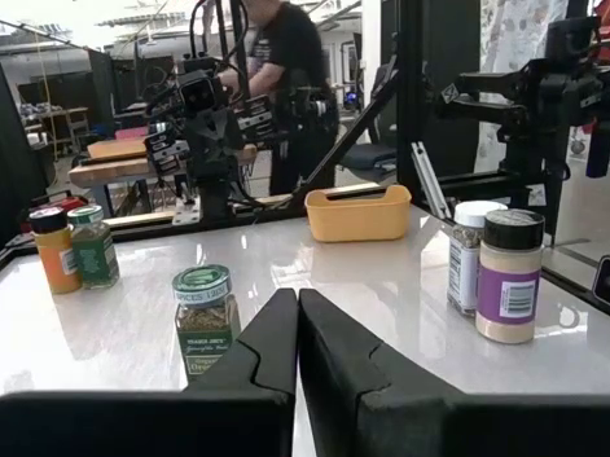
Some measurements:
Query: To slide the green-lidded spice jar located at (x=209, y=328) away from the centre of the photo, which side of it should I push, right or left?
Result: right
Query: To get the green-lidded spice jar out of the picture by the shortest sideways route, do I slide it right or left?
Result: left
